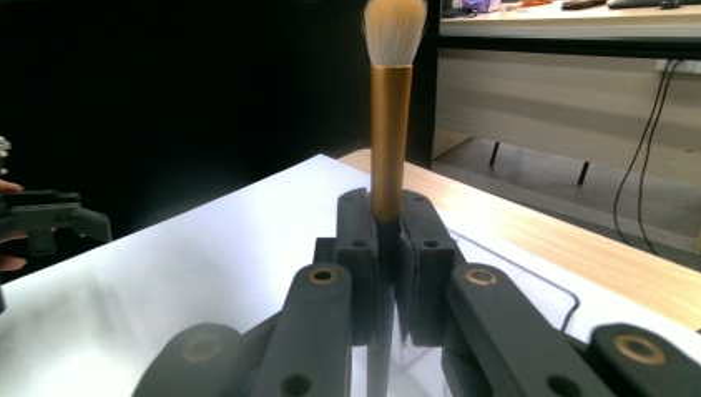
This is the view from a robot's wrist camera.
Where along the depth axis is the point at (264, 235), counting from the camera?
453 mm
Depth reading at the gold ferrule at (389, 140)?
82 mm
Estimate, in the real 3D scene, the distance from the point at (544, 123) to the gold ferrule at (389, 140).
1530 mm
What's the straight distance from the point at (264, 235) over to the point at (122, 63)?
596 mm
